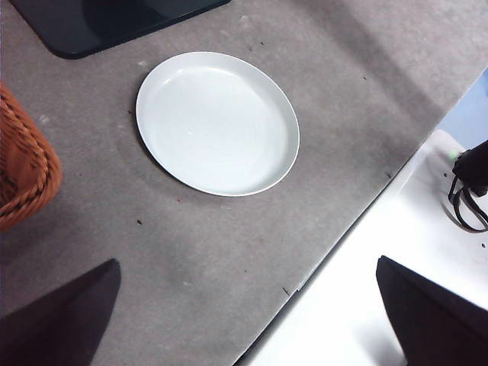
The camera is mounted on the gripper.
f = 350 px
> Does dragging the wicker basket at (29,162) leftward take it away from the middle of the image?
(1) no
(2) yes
2
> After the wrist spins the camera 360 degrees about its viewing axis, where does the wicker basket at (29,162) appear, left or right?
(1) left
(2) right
1
